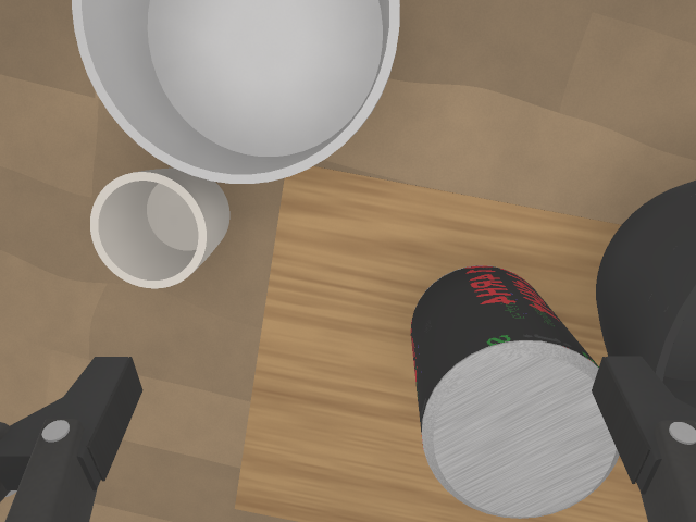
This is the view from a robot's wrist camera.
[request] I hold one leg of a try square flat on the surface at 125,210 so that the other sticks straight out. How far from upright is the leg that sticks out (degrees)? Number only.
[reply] 86
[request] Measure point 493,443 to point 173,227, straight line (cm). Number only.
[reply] 19.7
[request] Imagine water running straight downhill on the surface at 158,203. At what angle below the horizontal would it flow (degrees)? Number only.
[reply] 0
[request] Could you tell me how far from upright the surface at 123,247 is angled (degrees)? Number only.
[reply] 3
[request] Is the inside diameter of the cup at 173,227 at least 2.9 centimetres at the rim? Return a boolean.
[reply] True
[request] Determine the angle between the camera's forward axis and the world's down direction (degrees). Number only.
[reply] 15
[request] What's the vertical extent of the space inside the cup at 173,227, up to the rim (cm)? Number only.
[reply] 4.8
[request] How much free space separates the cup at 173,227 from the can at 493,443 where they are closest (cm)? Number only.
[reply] 10.8
